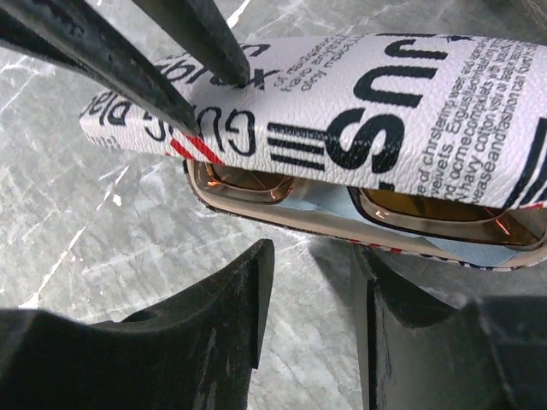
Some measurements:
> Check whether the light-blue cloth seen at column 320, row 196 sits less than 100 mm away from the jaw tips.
yes
